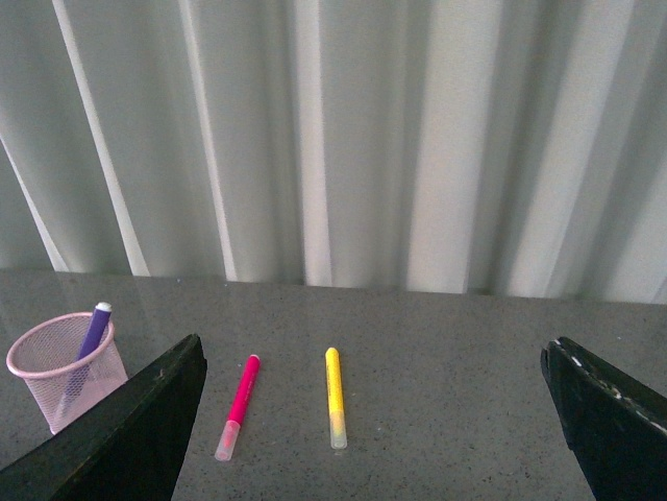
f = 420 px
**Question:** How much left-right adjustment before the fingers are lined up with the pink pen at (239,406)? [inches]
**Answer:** 4.3 in left.

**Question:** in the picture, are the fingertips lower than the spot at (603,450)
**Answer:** No.

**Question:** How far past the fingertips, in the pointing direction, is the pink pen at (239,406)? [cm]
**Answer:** 22.1 cm.

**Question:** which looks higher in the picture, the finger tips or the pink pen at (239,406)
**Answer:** The finger tips.

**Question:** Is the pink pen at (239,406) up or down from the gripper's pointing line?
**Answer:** Down.

